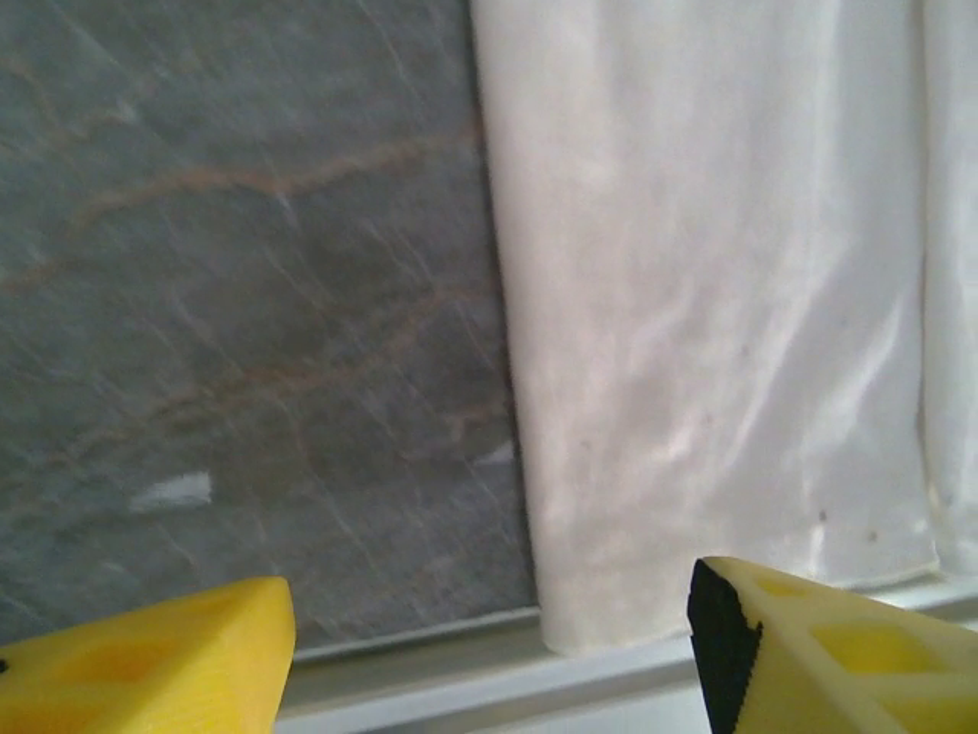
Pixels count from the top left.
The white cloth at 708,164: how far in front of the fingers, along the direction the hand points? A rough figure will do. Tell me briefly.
Approximately 3 inches.

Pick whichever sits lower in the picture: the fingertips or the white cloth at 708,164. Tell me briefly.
In the picture, the fingertips appear lower than the white cloth at 708,164.

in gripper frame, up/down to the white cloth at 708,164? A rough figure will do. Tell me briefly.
2 inches up in the wrist view.

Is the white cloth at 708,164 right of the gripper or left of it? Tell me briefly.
Right, no doubt.

